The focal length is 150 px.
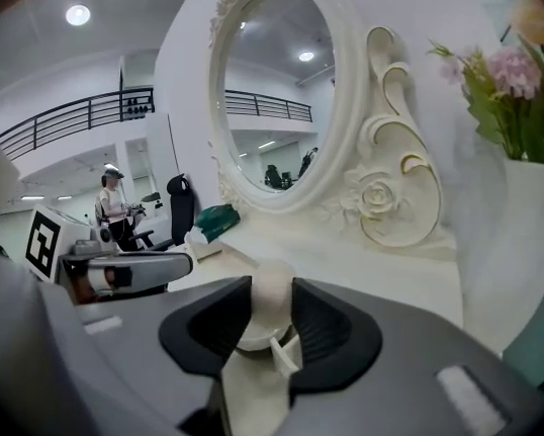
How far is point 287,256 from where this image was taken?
0.285 meters

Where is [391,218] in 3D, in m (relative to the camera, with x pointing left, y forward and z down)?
(-0.166, 0.180, 0.003)

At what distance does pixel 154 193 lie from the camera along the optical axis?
2221mm

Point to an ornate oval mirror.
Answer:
(280,90)

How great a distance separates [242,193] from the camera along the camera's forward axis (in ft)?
1.517

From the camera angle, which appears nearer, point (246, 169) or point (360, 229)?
point (360, 229)

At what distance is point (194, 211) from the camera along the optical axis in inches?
47.91

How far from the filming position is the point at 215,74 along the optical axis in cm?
38.6

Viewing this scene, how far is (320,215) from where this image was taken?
288 mm

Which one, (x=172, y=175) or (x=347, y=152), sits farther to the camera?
(x=172, y=175)

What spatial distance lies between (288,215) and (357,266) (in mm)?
185

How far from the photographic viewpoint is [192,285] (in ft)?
1.254

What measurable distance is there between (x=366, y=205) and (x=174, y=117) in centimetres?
159.8

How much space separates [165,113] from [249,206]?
5.590 ft

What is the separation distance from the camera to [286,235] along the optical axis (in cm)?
36.7

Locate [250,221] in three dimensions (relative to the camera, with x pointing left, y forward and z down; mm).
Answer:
(72, 502, 11)

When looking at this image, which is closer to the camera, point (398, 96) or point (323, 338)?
point (323, 338)

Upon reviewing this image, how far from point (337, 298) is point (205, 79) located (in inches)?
27.07
